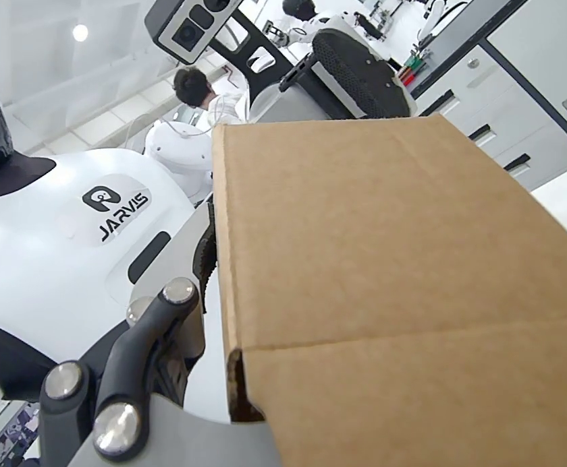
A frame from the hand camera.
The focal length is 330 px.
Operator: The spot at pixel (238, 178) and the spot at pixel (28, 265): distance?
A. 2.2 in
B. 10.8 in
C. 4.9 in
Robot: B
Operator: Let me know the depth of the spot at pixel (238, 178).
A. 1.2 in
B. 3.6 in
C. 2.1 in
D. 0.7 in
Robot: B
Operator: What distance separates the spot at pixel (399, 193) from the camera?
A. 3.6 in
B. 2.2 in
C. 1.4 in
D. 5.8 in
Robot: A
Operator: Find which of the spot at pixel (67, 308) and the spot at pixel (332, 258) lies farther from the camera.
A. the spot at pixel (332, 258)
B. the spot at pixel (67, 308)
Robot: B
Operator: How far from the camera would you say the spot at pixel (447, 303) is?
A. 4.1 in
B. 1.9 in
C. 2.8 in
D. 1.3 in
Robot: C
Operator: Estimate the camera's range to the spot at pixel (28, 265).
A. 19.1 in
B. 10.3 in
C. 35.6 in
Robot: B
